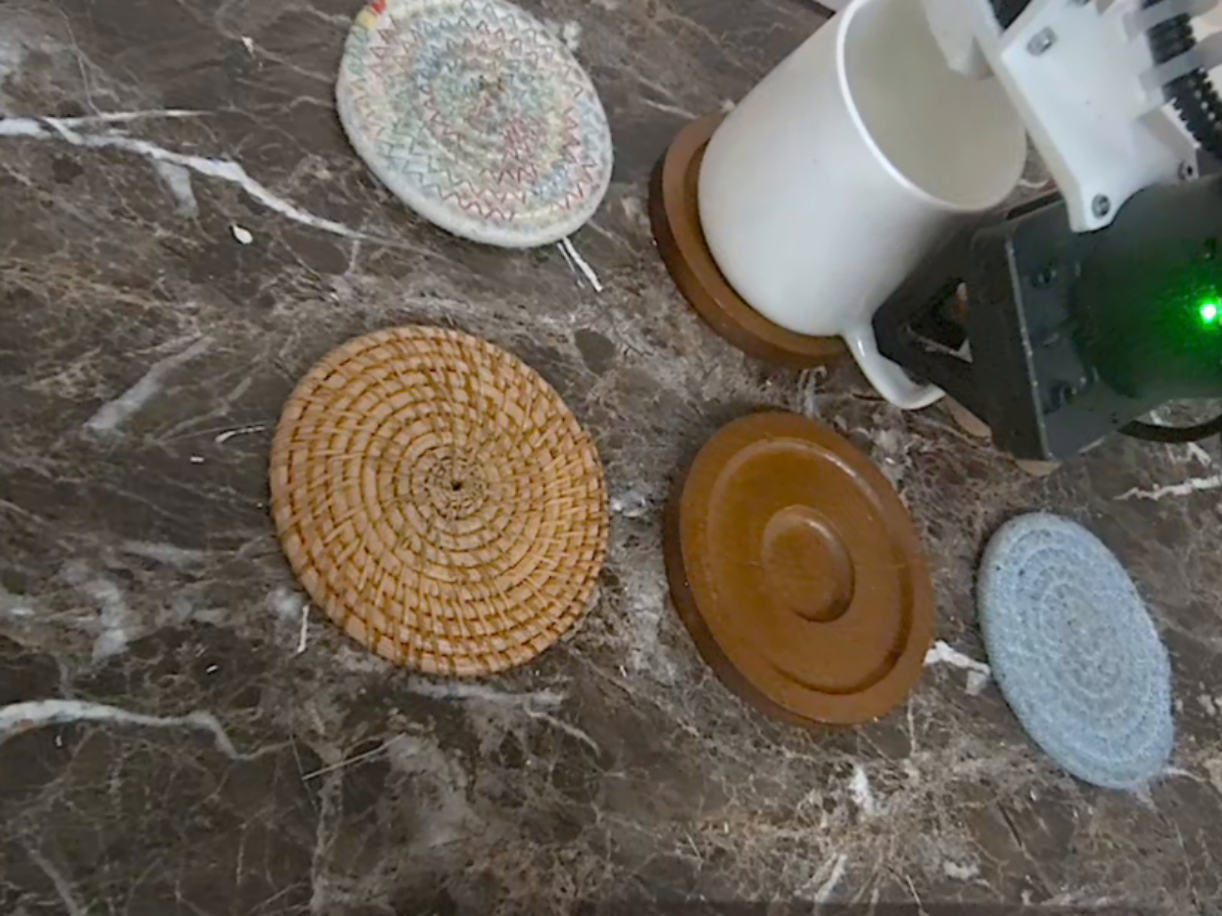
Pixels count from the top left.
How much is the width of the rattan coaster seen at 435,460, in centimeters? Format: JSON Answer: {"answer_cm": 10.5}
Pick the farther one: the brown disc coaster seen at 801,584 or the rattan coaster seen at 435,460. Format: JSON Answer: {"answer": "brown disc coaster"}
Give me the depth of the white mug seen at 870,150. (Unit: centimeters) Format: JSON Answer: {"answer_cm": 32.1}
